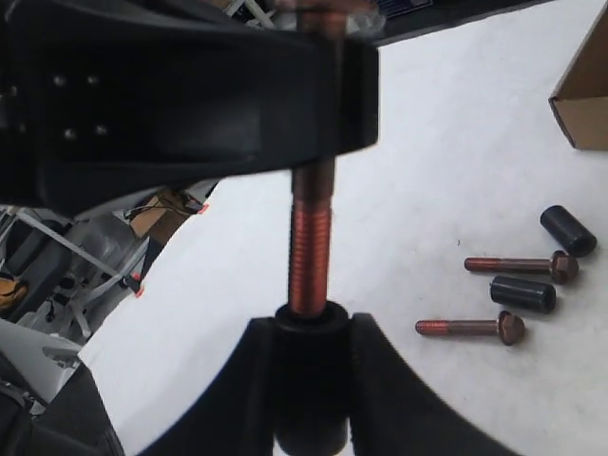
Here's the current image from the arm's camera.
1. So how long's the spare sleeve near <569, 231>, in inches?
1.5
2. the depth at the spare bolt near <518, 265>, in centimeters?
32.0
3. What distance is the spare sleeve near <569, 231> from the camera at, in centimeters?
30.2
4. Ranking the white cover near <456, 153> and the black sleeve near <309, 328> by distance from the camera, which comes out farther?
white cover
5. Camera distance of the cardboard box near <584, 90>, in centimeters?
33.6
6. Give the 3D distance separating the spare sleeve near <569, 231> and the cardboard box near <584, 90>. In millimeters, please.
109
